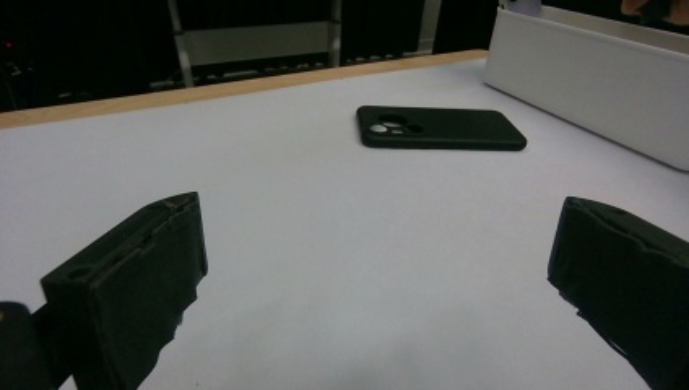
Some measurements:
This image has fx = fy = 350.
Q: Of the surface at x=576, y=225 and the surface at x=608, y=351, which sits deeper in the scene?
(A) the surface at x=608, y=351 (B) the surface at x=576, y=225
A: A
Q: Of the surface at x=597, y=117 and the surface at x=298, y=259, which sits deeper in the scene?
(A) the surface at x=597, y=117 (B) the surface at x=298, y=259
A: A
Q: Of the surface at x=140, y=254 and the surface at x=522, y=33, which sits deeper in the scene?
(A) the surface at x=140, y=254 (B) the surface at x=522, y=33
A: B
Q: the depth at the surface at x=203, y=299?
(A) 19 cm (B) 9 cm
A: A
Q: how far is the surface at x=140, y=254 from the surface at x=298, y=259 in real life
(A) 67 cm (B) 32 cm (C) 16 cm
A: C
